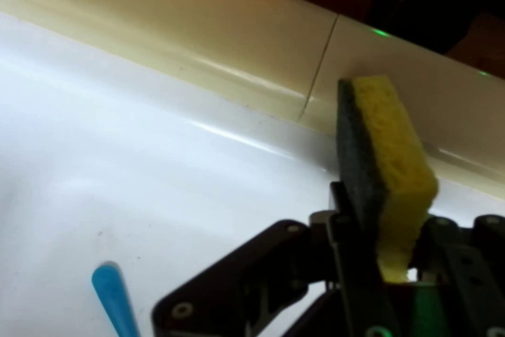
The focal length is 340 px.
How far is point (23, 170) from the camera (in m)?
0.283
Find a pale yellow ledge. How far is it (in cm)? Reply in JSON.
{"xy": [504, 136], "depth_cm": 17.1}
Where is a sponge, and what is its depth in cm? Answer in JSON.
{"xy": [386, 173], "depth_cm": 9.7}
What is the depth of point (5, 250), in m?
0.289
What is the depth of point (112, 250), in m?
0.311
